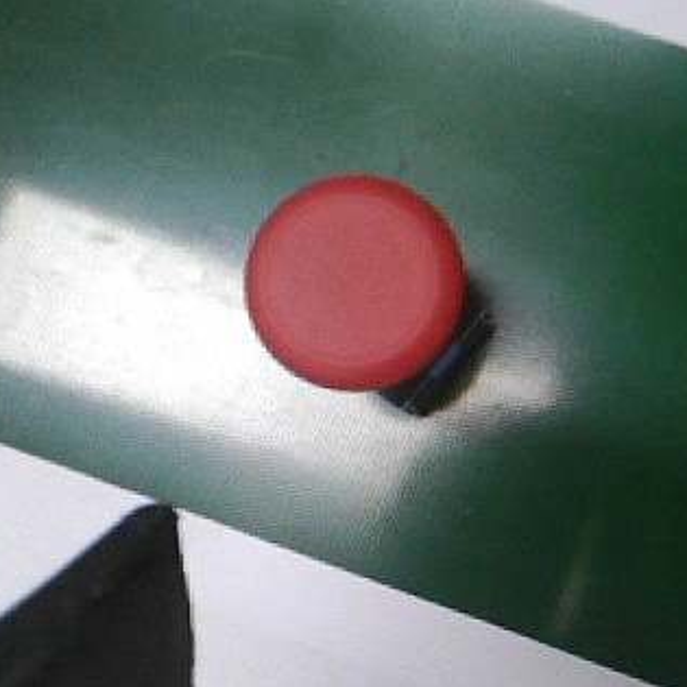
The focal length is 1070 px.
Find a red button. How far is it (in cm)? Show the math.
Pixel: (356, 267)
Opposite edges: (247, 282), (465, 282)
Size in the image = 465 - 247 = 218 px
Physical size ≈ 3.3 cm
Depth = focal length * physical size / size in the image = 1070 * 3.3 / 218 = 16.2 cm
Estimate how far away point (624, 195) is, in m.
0.257
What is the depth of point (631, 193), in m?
0.257
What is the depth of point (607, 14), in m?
0.340
